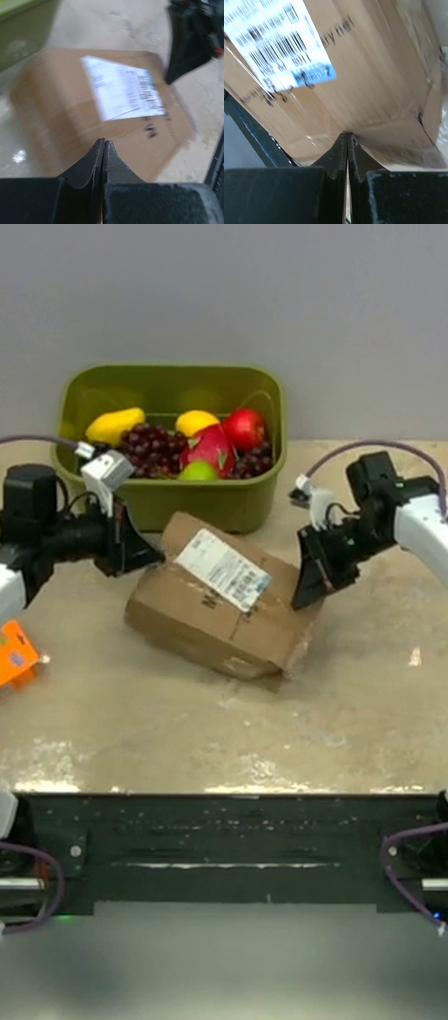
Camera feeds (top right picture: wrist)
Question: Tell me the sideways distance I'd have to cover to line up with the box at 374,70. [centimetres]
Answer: 1.5 centimetres to the right.

